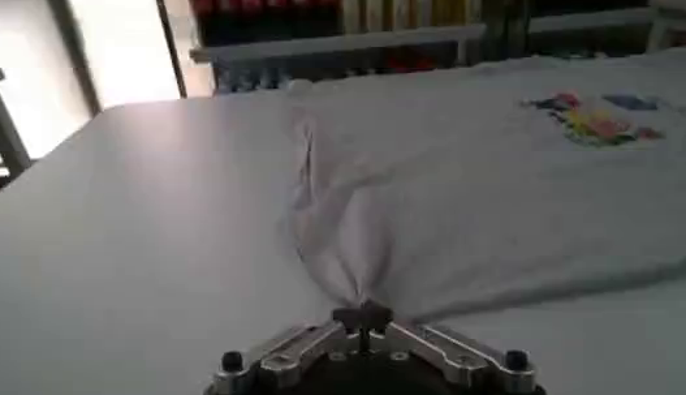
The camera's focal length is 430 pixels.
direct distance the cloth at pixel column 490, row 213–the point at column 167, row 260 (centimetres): 22.2
